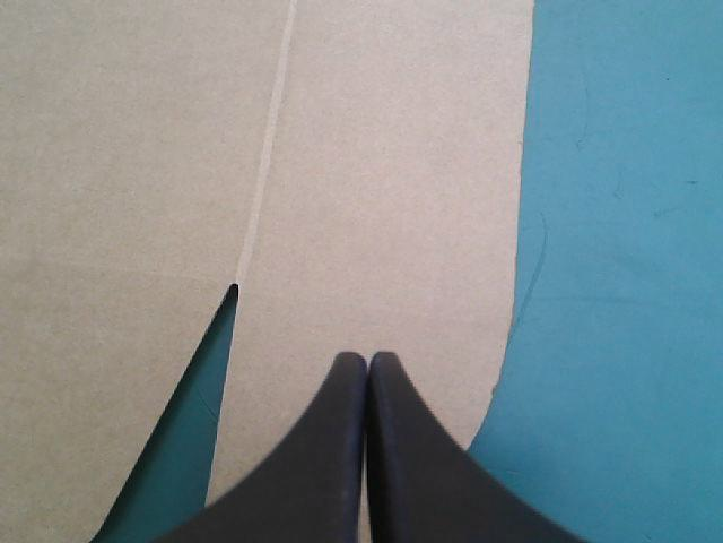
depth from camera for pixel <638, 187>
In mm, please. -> 218 mm
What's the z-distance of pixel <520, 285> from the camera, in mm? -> 211 mm
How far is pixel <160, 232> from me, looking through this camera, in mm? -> 221 mm
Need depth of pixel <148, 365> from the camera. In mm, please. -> 207 mm
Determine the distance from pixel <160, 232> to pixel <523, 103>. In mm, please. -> 155 mm
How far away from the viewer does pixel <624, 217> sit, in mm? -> 216 mm
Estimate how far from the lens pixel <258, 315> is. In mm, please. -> 211 mm
